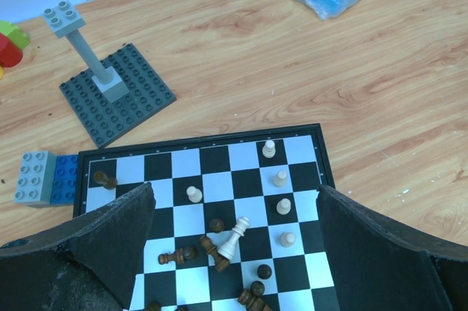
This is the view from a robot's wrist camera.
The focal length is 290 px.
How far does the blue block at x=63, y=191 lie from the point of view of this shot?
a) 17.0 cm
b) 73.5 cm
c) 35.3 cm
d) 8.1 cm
c) 35.3 cm
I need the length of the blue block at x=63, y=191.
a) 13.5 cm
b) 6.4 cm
b) 6.4 cm
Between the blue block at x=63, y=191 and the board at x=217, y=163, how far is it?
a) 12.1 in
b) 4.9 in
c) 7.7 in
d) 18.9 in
c) 7.7 in
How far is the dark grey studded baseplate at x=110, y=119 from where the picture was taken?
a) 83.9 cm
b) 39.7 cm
b) 39.7 cm
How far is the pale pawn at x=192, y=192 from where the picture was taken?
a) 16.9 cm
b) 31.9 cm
b) 31.9 cm
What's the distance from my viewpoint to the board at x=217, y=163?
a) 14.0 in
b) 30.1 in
a) 14.0 in
